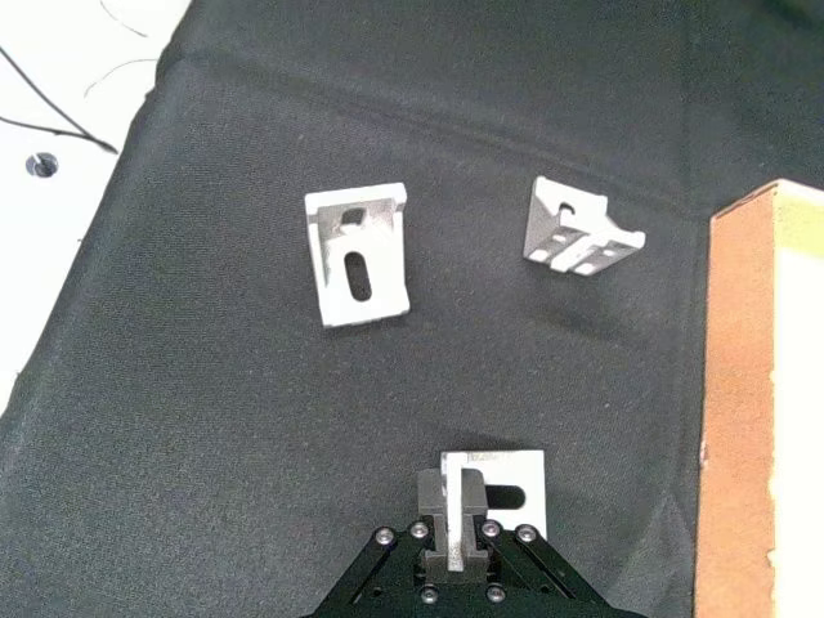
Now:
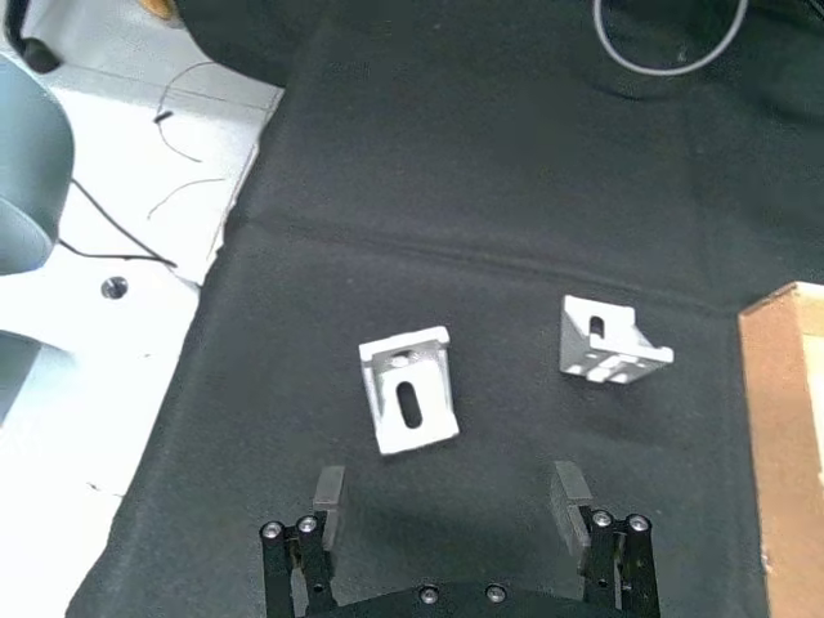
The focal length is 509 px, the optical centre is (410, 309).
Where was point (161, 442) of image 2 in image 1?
[71, 297]
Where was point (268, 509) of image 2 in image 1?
[193, 376]
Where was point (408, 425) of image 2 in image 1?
[355, 298]
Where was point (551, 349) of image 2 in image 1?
[516, 234]
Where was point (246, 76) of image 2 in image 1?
out of view
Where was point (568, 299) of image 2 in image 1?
[540, 181]
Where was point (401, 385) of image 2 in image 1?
[350, 255]
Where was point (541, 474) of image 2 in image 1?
[493, 360]
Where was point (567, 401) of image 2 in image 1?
[527, 288]
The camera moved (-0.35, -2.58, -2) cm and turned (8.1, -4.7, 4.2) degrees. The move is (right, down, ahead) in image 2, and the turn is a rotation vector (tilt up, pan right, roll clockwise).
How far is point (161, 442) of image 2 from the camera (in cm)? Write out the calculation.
Match in image 1: (71, 297)
Lens distortion: small
Corrected for the turn = (71, 297) rotated by (-8.1, 4.7, -4.2) degrees = (128, 391)
Disparity in y = 391 - 442 = -51 px
Pixels from centre = 391 - 309 = 82 px
Depth = (focal length * move down - pixels from centre * move ahead) / disparity = (509 * (-2.58) - 82 * (-2)) / (-51) = (-1313.22 - (-164)) / (-51) = -1149.22 / (-51) = 22.5 cm
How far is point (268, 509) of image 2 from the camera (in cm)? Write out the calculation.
Match in image 1: (193, 376)
Lens distortion: small
Corrected for the turn = (193, 376) rotated by (-8.1, 4.7, -4.2) degrees = (243, 462)
Disparity in y = 462 - 509 = -47 px
Pixels from centre = 462 - 309 = 153 px
Depth = (focal length * move down - pixels from centre * move ahead) / disparity = (509 * (-2.58) - 153 * (-2)) / (-47) = (-1313.22 - (-306)) / (-47) = -1007.22 / (-47) = 21.4 cm
